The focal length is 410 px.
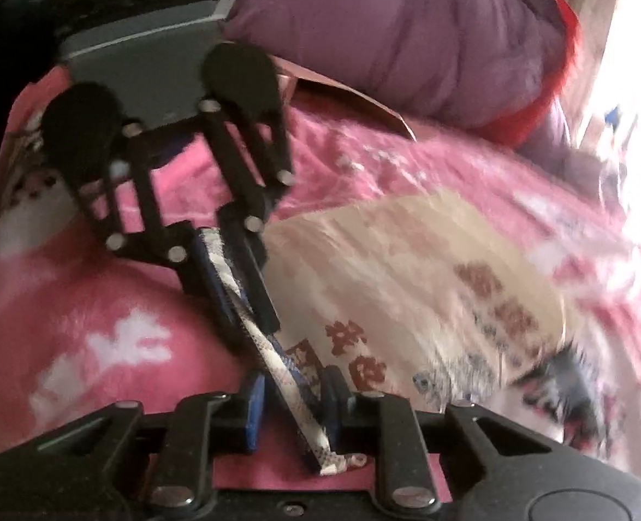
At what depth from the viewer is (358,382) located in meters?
0.173

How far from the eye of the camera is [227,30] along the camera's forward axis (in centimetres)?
64.4

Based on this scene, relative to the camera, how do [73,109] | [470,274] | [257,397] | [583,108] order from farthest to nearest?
1. [583,108]
2. [470,274]
3. [73,109]
4. [257,397]

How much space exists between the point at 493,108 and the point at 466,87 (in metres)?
0.077

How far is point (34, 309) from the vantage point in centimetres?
14.4

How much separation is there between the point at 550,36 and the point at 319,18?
1.724 feet

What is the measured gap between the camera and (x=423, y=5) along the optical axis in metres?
0.647

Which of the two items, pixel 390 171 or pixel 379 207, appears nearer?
pixel 379 207

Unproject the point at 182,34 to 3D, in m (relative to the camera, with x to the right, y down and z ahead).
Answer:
(-0.069, -0.118, 0.178)

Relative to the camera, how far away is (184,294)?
181 millimetres

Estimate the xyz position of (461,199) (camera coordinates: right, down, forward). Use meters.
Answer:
(0.117, -0.051, 0.323)

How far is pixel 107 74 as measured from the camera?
6.55 inches

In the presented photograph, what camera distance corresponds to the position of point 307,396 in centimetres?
15.2

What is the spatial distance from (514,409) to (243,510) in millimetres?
172

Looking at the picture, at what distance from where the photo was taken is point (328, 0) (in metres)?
0.615

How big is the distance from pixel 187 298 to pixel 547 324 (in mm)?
215

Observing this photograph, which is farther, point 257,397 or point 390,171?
point 390,171

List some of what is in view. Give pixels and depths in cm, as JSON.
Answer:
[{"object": "purple quilt", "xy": [400, 29], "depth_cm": 66.8}]
